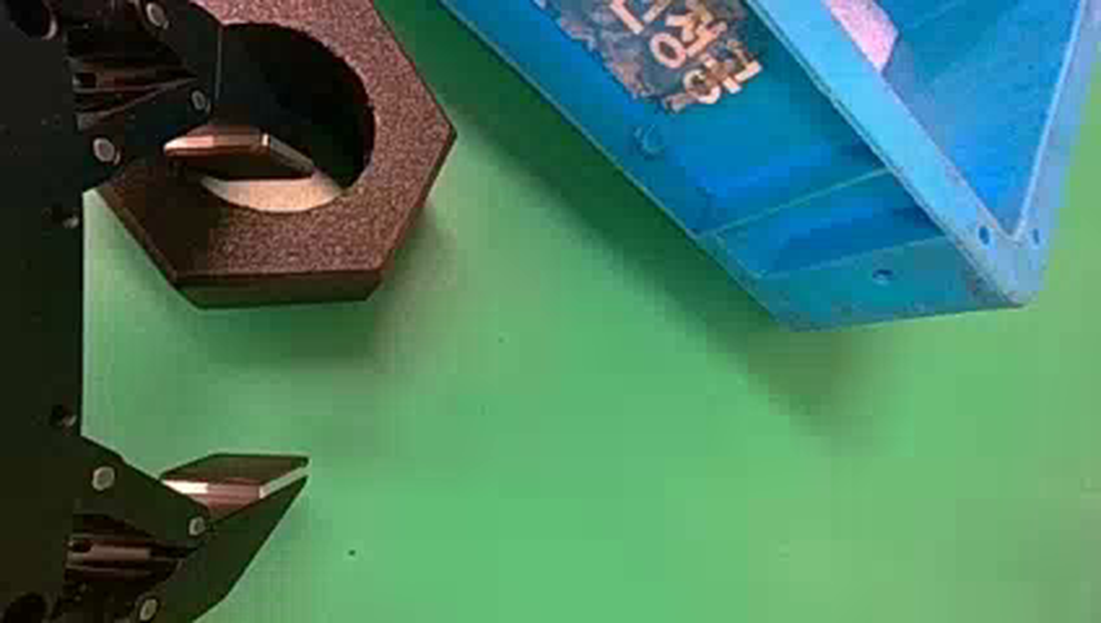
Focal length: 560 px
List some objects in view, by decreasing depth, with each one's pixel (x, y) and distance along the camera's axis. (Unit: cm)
- blue plastic bin: [845, 162]; 18.7 cm
- brown hexagonal nut: [333, 240]; 15.6 cm

